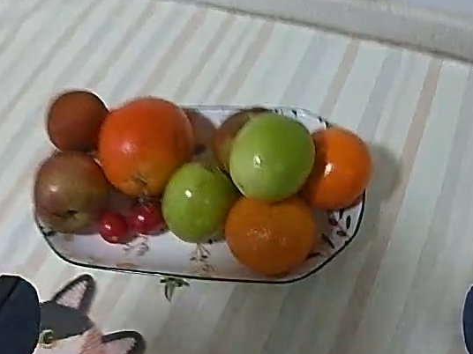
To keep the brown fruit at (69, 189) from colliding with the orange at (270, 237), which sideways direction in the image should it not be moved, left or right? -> right
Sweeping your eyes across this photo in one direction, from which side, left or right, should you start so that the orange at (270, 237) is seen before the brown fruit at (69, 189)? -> right
